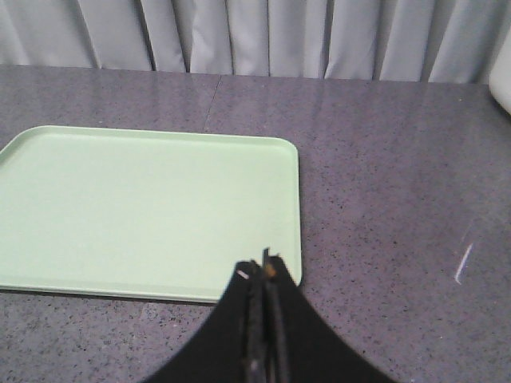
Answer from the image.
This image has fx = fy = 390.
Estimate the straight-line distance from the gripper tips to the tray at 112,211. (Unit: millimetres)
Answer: approximately 350 mm
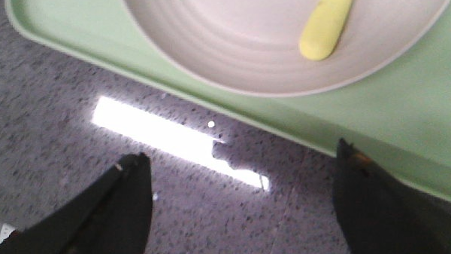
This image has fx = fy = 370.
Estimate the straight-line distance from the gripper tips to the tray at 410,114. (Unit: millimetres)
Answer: approximately 162 mm
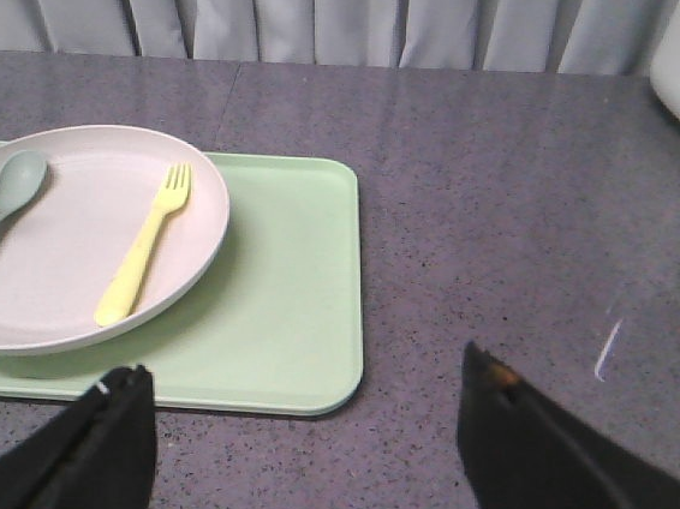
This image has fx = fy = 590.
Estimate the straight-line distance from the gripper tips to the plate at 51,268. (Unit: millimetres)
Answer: approximately 357 mm
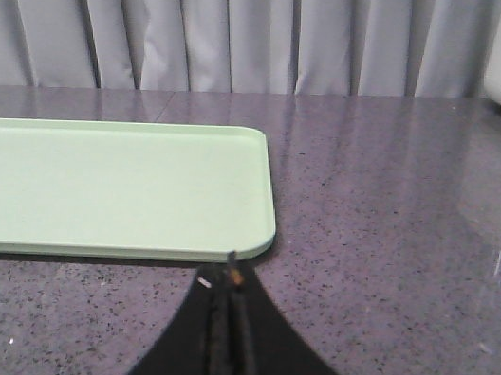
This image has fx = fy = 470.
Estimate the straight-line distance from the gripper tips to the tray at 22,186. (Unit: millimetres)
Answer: approximately 328 mm
